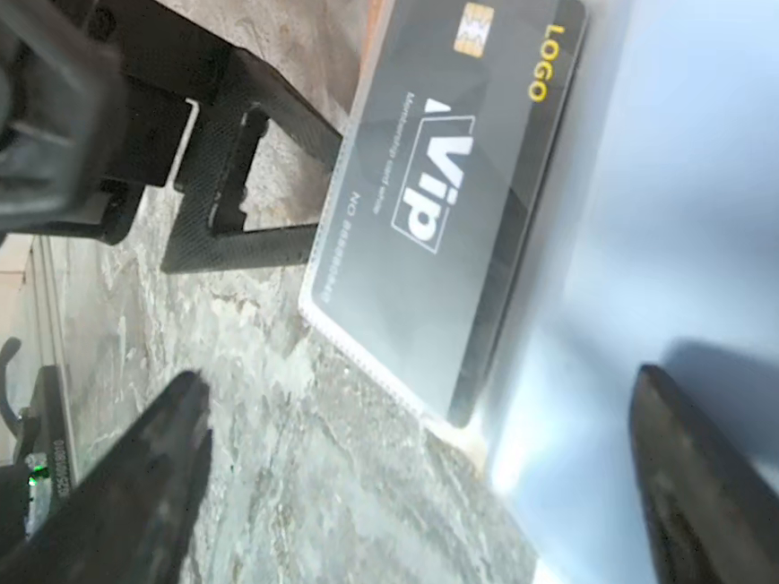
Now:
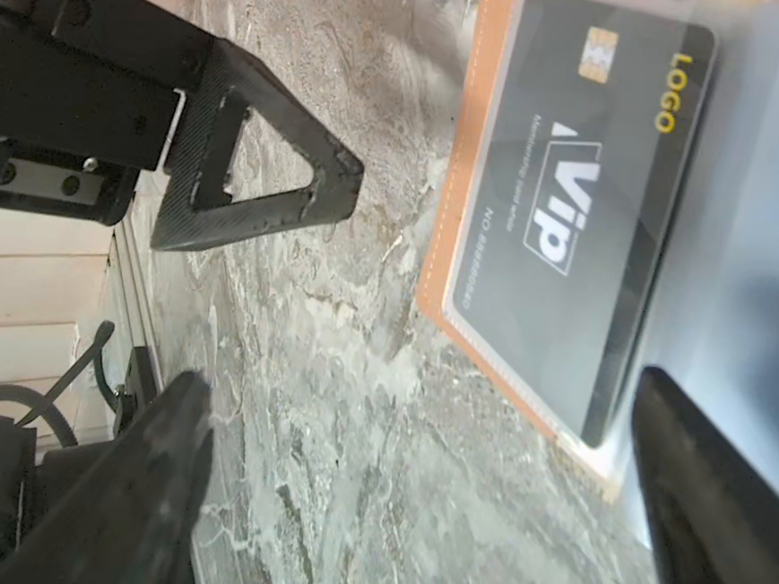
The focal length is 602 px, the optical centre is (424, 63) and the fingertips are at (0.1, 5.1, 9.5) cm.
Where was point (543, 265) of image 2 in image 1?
[411, 245]
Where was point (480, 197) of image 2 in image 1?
[346, 182]
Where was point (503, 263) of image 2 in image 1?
[369, 248]
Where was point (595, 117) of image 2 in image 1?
[469, 91]
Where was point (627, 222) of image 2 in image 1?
[499, 193]
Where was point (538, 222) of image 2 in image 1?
[407, 201]
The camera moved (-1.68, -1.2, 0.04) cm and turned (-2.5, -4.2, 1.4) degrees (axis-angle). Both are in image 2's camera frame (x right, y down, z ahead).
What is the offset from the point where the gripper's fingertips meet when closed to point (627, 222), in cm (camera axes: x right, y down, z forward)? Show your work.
Same point in image 1: (499, 193)
Lens distortion: small
With the camera's turn undone = (499, 193) rotated by (2.5, 4.2, -1.4) degrees = (546, 165)
Parallax in x = 546 − 627 = -81 px
Pixels from centre = 546 − 424 = 122 px
Depth = (focal length × move right − pixels from centre × move ahead) ÷ parallax = (602 × (-1.68) − 122 × 0.04) ÷ (-81) = (-1011.36 − 4.88) ÷ (-81) = -1016.24 ÷ (-81) = 12.5 cm
Right of the camera ≈ 4.2 cm
Down from the camera ≈ 3.1 cm
From the fingertips = (right, down, depth) − fingertips = (4.2, 3.1, 12.5) − (0.1, 5.1, 9.5) = (4.1, -2.0, 3.0) cm
Between the fingers? no
